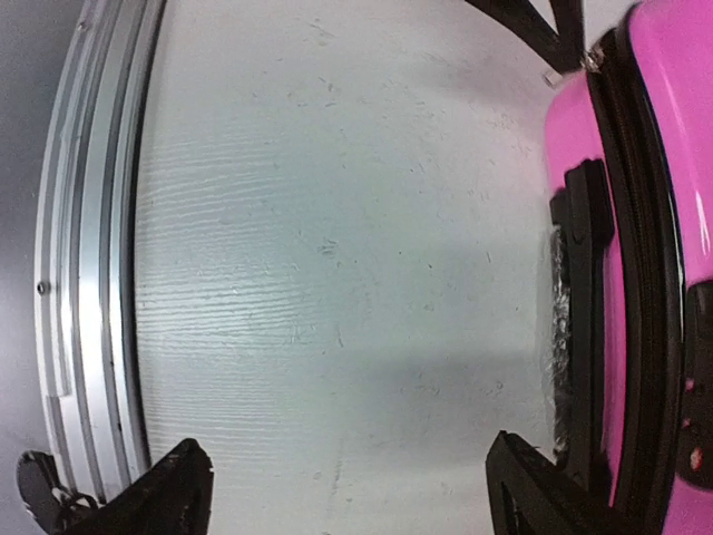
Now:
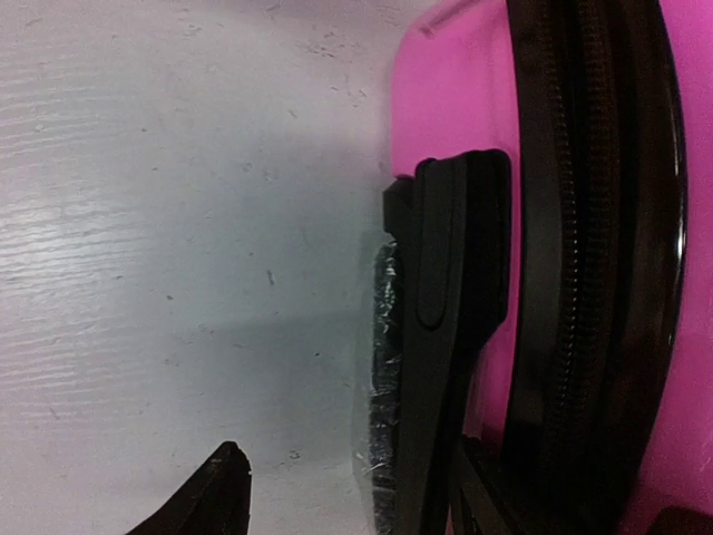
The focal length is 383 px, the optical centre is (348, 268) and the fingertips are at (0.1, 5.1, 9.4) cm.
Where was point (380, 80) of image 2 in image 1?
[536, 136]
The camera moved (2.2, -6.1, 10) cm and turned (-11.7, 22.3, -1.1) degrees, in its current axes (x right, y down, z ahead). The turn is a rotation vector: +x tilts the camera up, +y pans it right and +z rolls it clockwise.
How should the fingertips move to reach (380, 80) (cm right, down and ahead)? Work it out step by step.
Same point in image 1: (536, 136)
Lens distortion: too large to triangulate
Depth by eye ≈ 17.1 cm
Right of the camera ≈ 1.5 cm
Down from the camera ≈ -9.1 cm
From the fingertips = (right, down, depth) − fingertips = (1.5, -9.1, 17.1) − (0.1, 5.1, 9.4) = (1.4, -14.2, 7.7) cm
Between the fingers? no
